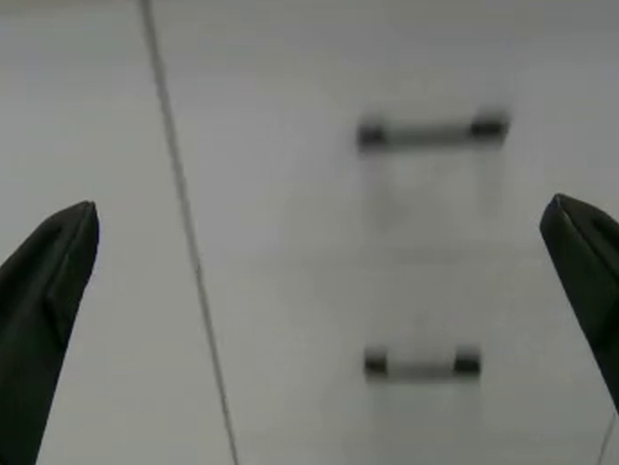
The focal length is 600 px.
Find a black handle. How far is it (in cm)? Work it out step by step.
Location: (382, 370)
Edges: (364, 364), (481, 364)
Apparent size = 481 - 364 = 117 px
Real size ≈ 10.0 cm
Distance from the camera = focal length * real size / apparent size = 600 * 10.0 / 117 = 51.3 cm
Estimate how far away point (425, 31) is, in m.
0.360
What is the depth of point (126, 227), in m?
0.441
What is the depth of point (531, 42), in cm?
36.2
